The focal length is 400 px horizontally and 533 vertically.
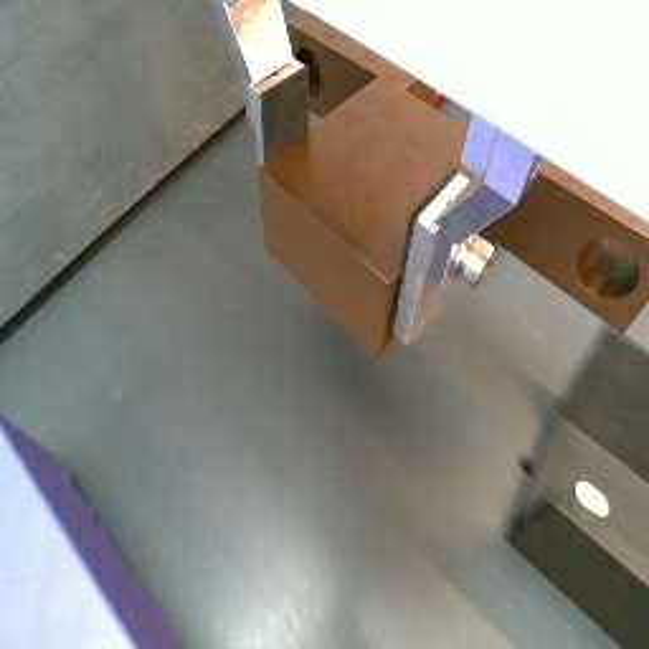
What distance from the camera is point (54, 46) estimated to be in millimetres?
244

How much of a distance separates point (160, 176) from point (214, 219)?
0.05m

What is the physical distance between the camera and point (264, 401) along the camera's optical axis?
0.22 metres

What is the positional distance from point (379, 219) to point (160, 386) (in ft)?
0.50

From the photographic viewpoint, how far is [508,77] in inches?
2.56

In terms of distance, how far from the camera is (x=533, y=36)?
60mm

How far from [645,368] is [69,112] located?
0.34 meters

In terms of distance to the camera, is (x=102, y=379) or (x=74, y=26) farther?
(x=74, y=26)

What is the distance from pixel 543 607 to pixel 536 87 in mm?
177

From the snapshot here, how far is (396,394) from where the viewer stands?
21.8cm

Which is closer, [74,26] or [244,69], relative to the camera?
[244,69]

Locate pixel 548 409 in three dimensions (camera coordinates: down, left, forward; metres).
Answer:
(0.033, -0.124, 0.211)

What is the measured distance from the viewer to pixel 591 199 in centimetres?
14.6

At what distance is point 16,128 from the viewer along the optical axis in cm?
23.6

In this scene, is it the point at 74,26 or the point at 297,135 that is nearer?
the point at 297,135

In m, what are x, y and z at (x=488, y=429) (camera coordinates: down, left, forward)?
(0.040, -0.090, 0.208)

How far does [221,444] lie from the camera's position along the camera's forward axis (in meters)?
0.21
